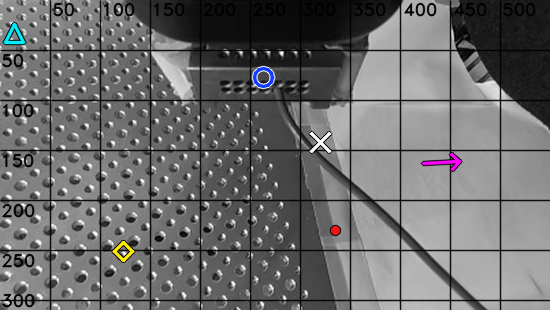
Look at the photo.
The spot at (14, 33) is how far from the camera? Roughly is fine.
~39 cm

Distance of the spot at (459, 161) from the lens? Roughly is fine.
~50 cm

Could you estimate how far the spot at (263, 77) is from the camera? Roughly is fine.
~11 cm

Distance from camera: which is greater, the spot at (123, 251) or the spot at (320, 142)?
The spot at (320, 142)

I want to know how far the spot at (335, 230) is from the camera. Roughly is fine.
~39 cm

